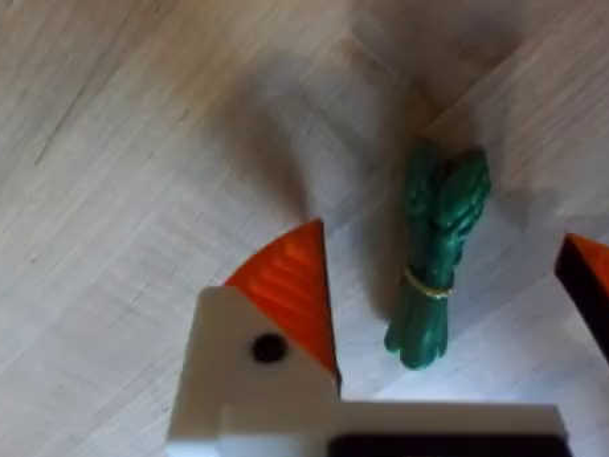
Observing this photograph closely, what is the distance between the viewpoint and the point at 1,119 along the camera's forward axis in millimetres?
180

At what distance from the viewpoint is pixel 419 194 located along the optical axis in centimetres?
17.9

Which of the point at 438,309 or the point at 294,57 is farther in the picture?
the point at 438,309

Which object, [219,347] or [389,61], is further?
[389,61]

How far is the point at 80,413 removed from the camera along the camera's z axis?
246 mm

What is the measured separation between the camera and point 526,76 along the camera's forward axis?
17.1 cm

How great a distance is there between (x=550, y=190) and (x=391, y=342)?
0.303ft

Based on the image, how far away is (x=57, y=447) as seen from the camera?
0.257 meters

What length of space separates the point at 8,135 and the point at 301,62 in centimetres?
10.9

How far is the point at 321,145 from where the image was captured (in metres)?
0.184

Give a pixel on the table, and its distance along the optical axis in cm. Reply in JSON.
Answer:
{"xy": [76, 188], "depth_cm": 19.2}

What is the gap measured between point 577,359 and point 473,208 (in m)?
0.124

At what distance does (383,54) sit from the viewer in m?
0.169

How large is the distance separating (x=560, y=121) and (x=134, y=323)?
0.197 m

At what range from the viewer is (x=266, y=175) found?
0.189m

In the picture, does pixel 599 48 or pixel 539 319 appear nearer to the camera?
pixel 599 48

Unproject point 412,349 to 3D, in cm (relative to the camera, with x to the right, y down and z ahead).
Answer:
(4.6, 5.1, 20.1)

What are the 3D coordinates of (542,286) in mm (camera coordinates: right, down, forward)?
(108, 27, 212)

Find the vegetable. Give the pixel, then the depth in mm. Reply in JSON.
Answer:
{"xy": [438, 254], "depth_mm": 179}
